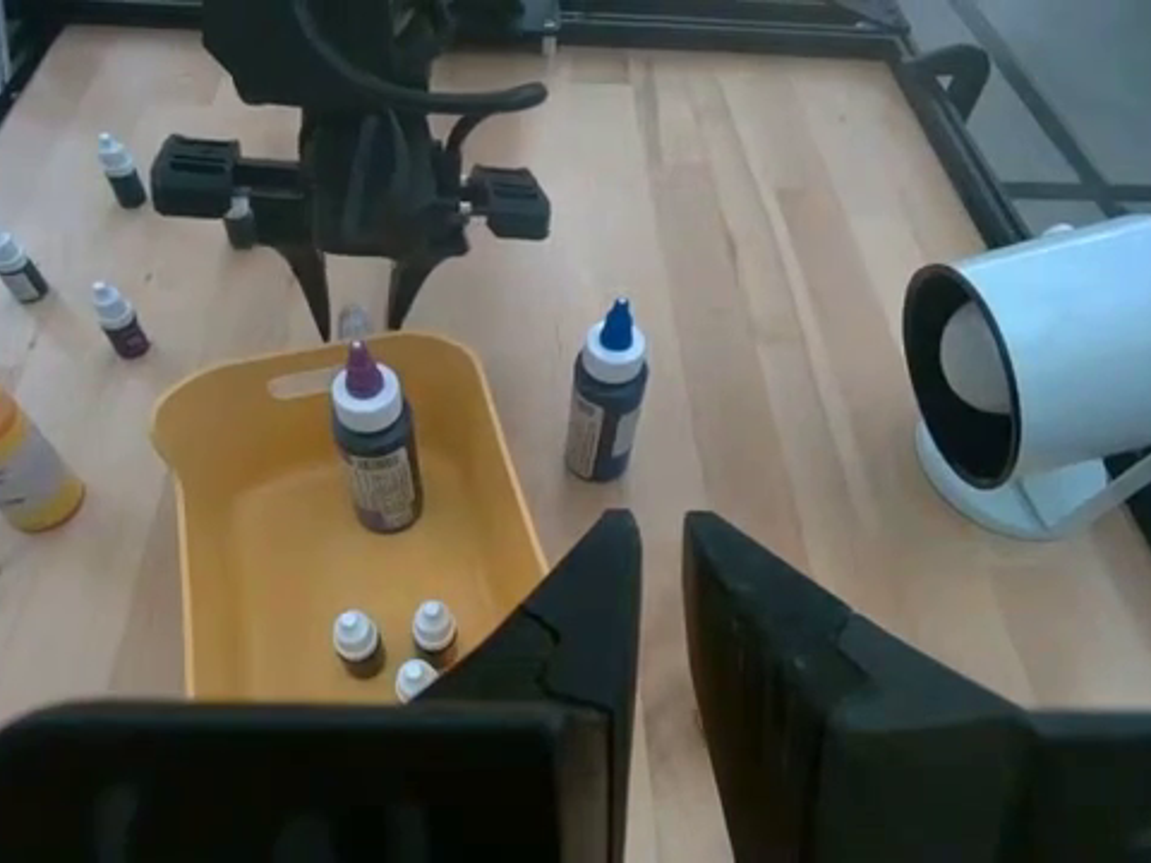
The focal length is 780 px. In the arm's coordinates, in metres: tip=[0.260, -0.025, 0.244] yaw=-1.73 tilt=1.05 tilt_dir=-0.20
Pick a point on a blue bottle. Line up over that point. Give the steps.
Blue bottle: pixel (607, 391)
Spot straight below the gripper: below the picture
Offset right in the picture ≈ 0.017 m
Offset up in the picture ≈ 0.187 m
Picture right, in the arm's axes = (cos(yaw), sin(yaw)) = (cos(-1.73), sin(-1.73)) = (-0.159, -0.987)
Picture up, in the arm's axes = (-sin(yaw), cos(yaw)) = (0.987, -0.159)
Move = offset right * picture right + offset up * picture up = 0.017 * (-0.159, -0.987) + 0.187 * (0.987, -0.159) = (0.182, -0.047) m
Target = tip + move = (0.260, -0.025) + (0.182, -0.047) = (0.442, -0.072) m
Distance to move = sqrt(0.182^2 + (-0.047)^2) = 0.188 m
Lined up already (within 0.02 m)? 0.188 >= 0.02, so no
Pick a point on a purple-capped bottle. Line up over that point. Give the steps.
Purple-capped bottle: pixel (380, 449)
Spot straight below the gripper: below the picture
Offset right in the picture ≈ -0.081 m
Offset up in the picture ≈ 0.150 m
Picture right, in the arm's axes = (cos(yaw), sin(yaw)) = (cos(-1.73), sin(-1.73)) = (-0.159, -0.987)
Picture up, in the arm's axes = (-sin(yaw), cos(yaw)) = (0.987, -0.159)
Move = offset right * picture right + offset up * picture up = -0.081 * (-0.159, -0.987) + 0.150 * (0.987, -0.159) = (0.161, 0.056) m
Target = tip + move = (0.260, -0.025) + (0.161, 0.056) = (0.421, 0.031) m
Distance to move = sqrt(0.161^2 + 0.056^2) = 0.170 m
Lined up already (within 0.02 m)? 0.170 >= 0.02, so no
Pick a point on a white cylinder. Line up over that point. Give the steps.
White cylinder: pixel (1142, 336)
Spot straight below the gripper: below the picture
Offset right in the picture ≈ 0.225 m
Offset up in the picture ≈ 0.174 m
Picture right, in the arm's axes = (cos(yaw), sin(yaw)) = (cos(-1.73), sin(-1.73)) = (-0.159, -0.987)
Picture up, in the arm's axes = (-sin(yaw), cos(yaw)) = (0.987, -0.159)
Move = offset right * picture right + offset up * picture up = 0.225 * (-0.159, -0.987) + 0.174 * (0.987, -0.159) = (0.136, -0.250) m
Target = tip + move = (0.260, -0.025) + (0.136, -0.250) = (0.396, -0.275) m
Distance to move = sqrt(0.136^2 + (-0.250)^2) = 0.285 m
Lined up already (within 0.02 m)? 0.285 >= 0.02, so no
